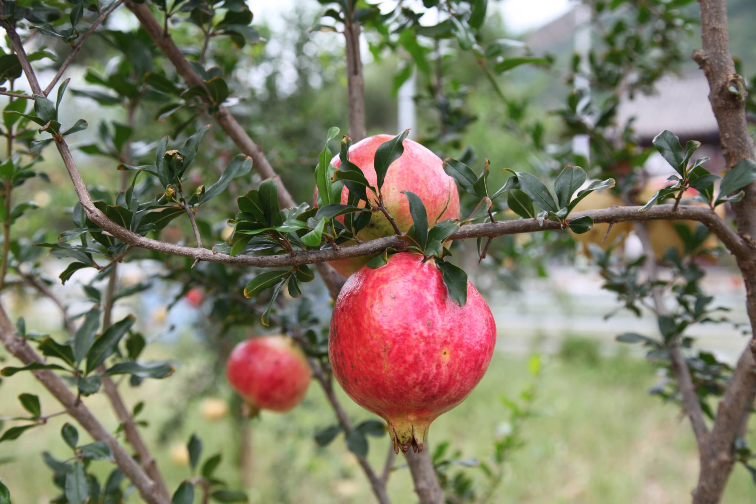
### How far is the thin twig seen at (190, 221) from me, looking through this camera? [mm] Reply in plain English.
The estimated depth of the thin twig seen at (190, 221) from the camera is 396 mm.

### What is the depth value of the brown tree branch seen at (675, 349)? [mm] Reply in plain English.
The camera is separated from the brown tree branch seen at (675, 349) by 606 mm.

### Who is nearer to the camera, the thick branch seen at (354, 81) or the ripe red pomegranate seen at (409, 345)? Reply in plain English.
Weighing the thick branch seen at (354, 81) against the ripe red pomegranate seen at (409, 345) for camera distance, the nearer is the ripe red pomegranate.

### Estimate the camera's range to point (377, 341). [mm] Reply in plain English.
Seen from the camera, point (377, 341) lies at a depth of 388 mm.

### Which one's nearer, point (721, 89) or point (572, 219)? Reply in plain English.
Out of point (721, 89) and point (572, 219), closest to the camera is point (572, 219).

### Find the depth of point (400, 264). [mm] Reply in plain English.
The distance between the camera and point (400, 264) comes out to 404 mm.

